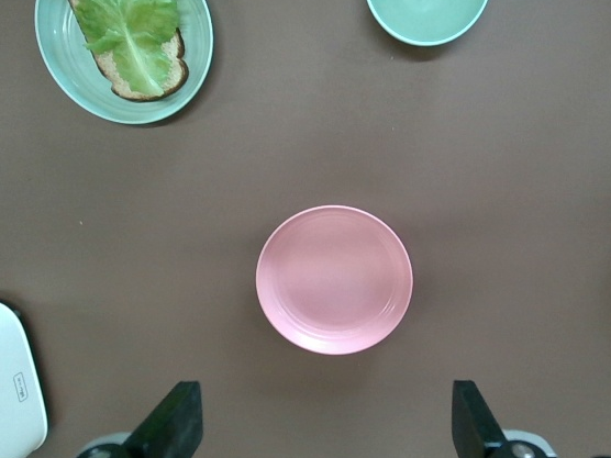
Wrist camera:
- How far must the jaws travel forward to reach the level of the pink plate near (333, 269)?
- 39.3 cm or so.
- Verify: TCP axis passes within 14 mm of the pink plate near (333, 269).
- no
